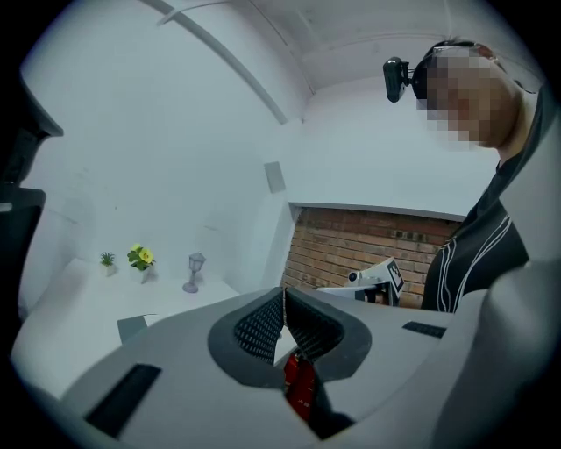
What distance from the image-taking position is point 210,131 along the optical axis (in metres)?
0.584

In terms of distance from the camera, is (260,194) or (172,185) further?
(260,194)

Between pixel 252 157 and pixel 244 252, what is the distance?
2.151 feet

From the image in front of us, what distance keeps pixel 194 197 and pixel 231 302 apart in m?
0.674

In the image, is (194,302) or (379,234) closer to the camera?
(194,302)

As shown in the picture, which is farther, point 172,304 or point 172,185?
point 172,185

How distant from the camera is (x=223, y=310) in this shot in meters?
0.069

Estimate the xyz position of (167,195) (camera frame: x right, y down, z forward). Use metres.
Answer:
(-0.513, -0.130, 0.484)

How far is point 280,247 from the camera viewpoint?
95.1 cm

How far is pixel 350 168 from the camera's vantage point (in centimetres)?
76.4

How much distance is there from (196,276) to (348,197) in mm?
971

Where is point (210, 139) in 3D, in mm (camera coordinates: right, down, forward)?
(-382, -455, 596)

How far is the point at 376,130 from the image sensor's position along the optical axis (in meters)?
0.715

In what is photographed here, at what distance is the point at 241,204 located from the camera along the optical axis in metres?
0.823

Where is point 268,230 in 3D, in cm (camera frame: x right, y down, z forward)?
(-8.9, 4.5, 91.8)

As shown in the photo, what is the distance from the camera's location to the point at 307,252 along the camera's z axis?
92.8 centimetres

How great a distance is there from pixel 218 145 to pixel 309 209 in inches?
30.10

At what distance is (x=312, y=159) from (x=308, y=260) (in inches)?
30.31

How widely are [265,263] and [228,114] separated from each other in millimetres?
980

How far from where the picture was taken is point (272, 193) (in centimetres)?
100.7

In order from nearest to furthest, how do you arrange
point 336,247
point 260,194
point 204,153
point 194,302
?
1. point 194,302
2. point 204,153
3. point 336,247
4. point 260,194

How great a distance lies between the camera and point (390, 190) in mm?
593

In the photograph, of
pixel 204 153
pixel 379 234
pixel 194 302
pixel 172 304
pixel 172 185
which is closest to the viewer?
pixel 172 304
